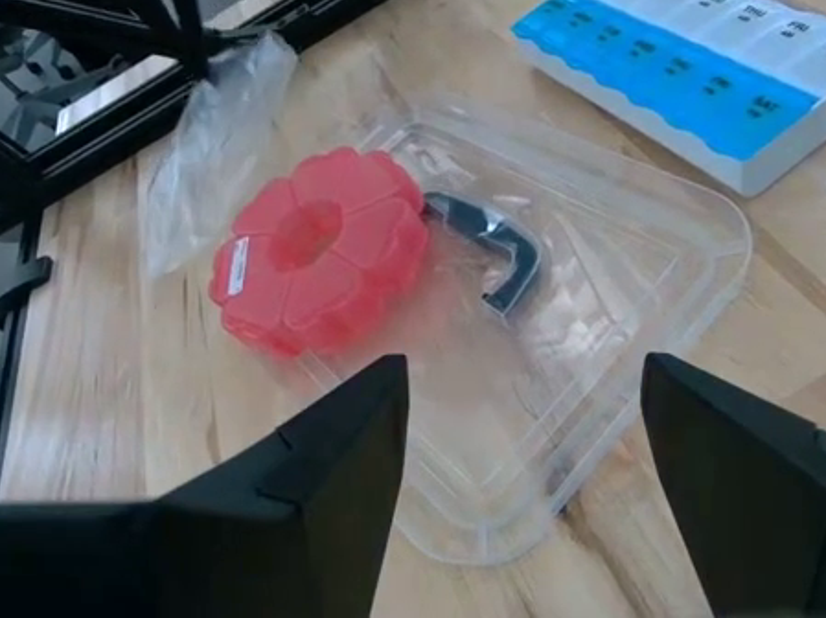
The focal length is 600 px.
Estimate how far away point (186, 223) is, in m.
0.430
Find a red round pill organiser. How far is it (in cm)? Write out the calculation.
Pixel: (321, 256)
Endpoints: (239, 337), (406, 171)
Size in the image = √((406 − 239)² + (337 − 171)²) = 235 px
Real size ≈ 12.2 cm
Distance from the camera = focal length × real size ÷ size in the image = 600 × 12.2 ÷ 235 = 31.1 cm
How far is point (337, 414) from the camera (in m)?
0.079
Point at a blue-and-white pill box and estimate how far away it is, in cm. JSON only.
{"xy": [733, 74], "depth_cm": 28.1}
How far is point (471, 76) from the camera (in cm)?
40.9
